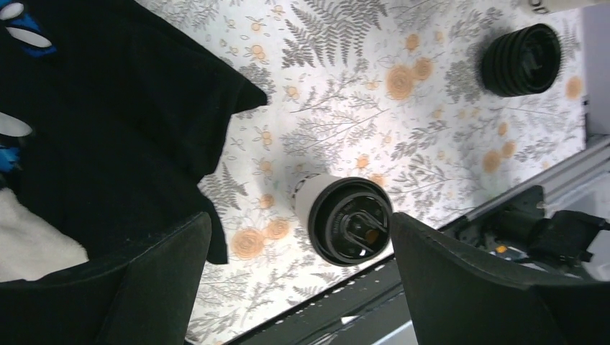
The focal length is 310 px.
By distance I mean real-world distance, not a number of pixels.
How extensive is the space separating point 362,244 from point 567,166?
0.518 metres

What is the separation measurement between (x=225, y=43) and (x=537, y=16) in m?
0.480

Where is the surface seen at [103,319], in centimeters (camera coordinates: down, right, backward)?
(3.2, -4.6, -6.9)

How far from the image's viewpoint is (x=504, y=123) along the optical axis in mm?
497

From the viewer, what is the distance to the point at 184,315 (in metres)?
0.115

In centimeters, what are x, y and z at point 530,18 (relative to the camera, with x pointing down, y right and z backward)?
(-24.5, 34.8, -47.5)

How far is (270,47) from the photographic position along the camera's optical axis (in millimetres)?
351

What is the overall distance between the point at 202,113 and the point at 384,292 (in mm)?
368

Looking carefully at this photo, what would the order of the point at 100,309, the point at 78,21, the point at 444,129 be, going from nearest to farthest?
the point at 100,309 → the point at 78,21 → the point at 444,129

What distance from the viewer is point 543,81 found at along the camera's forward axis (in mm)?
426

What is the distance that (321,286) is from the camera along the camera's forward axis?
1.416 ft

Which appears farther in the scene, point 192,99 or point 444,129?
point 444,129

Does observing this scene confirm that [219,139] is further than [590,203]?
No

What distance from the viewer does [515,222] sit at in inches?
19.17

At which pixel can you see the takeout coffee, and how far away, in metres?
(350, 219), 0.285 metres

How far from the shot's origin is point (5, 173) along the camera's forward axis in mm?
243

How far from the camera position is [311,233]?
28.6 centimetres

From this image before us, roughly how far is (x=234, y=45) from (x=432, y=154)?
0.312 metres
